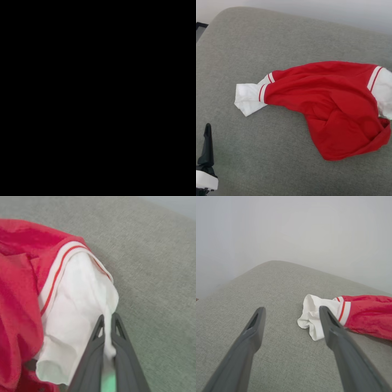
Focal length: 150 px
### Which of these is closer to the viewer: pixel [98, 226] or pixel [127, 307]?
pixel [127, 307]

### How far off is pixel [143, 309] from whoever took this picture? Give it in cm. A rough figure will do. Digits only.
16

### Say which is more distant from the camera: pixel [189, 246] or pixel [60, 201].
pixel [60, 201]

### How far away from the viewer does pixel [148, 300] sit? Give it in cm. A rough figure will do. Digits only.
17

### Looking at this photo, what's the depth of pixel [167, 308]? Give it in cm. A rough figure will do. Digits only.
16

